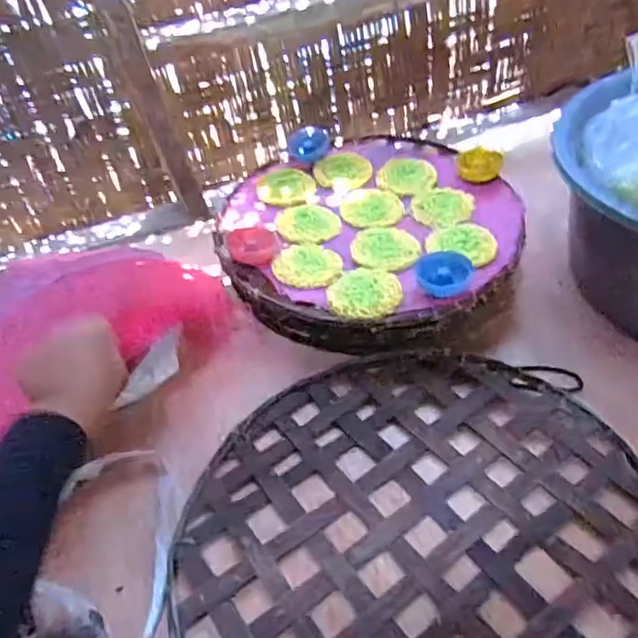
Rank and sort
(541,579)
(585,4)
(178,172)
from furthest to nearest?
(585,4) > (178,172) > (541,579)

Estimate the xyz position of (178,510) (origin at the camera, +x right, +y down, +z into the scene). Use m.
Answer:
(-0.127, 0.173, 0.500)

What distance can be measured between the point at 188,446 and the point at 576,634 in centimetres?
36.7

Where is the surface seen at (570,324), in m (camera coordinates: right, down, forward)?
(0.290, 0.007, 0.638)

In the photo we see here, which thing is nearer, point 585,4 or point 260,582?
point 260,582

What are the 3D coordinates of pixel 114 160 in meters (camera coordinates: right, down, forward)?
(-0.346, -0.267, 0.938)

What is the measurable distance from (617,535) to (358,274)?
0.342m

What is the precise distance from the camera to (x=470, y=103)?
42.28 inches

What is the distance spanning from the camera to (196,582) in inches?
17.95

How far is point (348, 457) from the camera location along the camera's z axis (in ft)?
1.738

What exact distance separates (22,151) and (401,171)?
599 millimetres

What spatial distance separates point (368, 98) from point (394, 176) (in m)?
0.352

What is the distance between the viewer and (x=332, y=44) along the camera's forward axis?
952mm

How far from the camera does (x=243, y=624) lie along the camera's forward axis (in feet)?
1.415

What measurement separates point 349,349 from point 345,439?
111mm

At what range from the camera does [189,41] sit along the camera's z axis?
80.1 centimetres

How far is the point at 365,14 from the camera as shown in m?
0.837

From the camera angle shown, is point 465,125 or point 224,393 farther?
point 465,125

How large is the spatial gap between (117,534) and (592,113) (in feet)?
2.263

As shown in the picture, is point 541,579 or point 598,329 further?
point 598,329

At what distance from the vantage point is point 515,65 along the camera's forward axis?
1.062 meters

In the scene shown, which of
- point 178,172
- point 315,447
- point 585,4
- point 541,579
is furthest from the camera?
point 585,4

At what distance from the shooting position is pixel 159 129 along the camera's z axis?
84.1 cm
